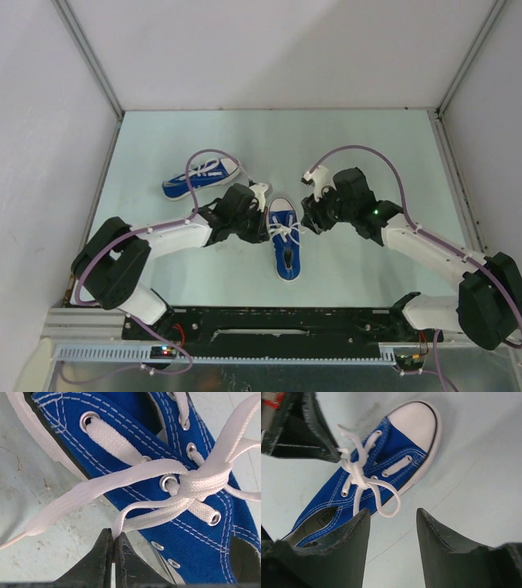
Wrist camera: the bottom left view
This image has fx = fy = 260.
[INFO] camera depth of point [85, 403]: 0.115 metres
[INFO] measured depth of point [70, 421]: 0.117 metres
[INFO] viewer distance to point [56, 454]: 0.139 metres
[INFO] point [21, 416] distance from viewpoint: 0.129 metres
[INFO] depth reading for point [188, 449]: 0.140 metres
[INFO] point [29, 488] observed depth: 0.152 metres
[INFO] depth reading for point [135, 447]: 0.125 metres
